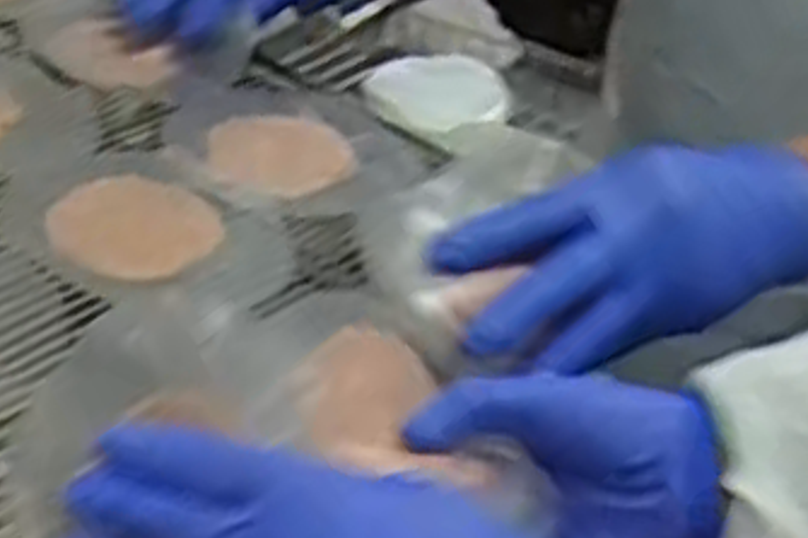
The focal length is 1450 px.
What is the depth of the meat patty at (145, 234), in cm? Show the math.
Edges: (47, 209), (214, 250)
True size ≈ 7.3 cm
Size in pixels = √((214 − 47)² + (250 − 209)²) = 172 px
Distance from the camera = focal length × true size / size in pixels = 1450 × 7.3 / 172 = 61.5 cm
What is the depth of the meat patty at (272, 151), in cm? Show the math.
Edges: (205, 159), (356, 159)
True size ≈ 7.0 cm
Size in pixels = 356 − 205 = 151 px
Distance from the camera = focal length × true size / size in pixels = 1450 × 7.0 / 151 = 67.2 cm
